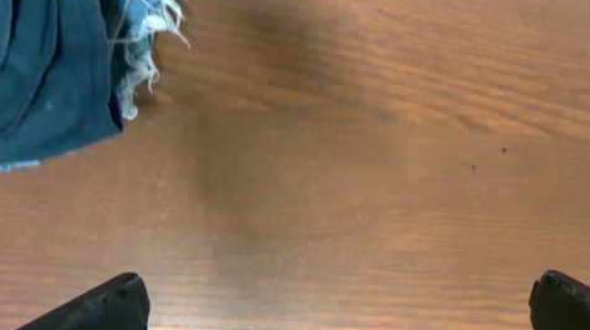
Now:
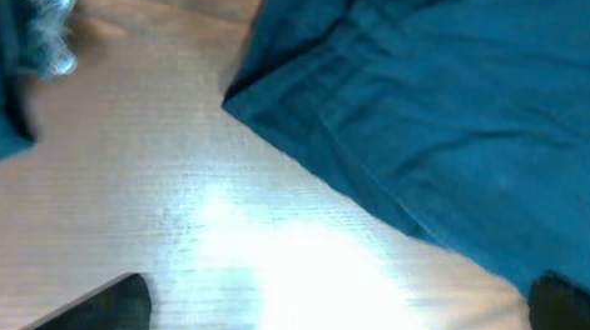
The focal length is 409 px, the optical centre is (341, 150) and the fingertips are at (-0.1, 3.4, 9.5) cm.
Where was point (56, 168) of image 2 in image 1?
[99, 191]
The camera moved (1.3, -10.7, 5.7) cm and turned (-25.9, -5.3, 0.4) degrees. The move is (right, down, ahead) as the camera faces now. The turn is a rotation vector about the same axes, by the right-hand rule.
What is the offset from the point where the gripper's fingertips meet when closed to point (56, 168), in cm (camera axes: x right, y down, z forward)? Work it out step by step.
Match in image 1: (99, 191)
Lens distortion: small
Corrected for the turn = (99, 191) rotated by (25.9, 5.3, -0.4) degrees = (136, 4)
Disparity in y = 4 - 168 = -164 px
Pixels from centre = 4 - 150 = -146 px
Depth = (focal length × move down - pixels from centre × move ahead) / disparity = (409 × (-10.7) - (-146) × 5.7) / (-164) = (-4376.3 - (-832.2)) / (-164) = -3544.1 / (-164) = 21.6 cm
Right of the camera ≈ -15.3 cm
Down from the camera ≈ 0.9 cm
Offset = (right, down, depth) - fingertips = (-15.3, 0.9, 21.6) - (-0.1, 3.4, 9.5) = (-15.2, -2.5, 12.1) cm
Between the fingers? no
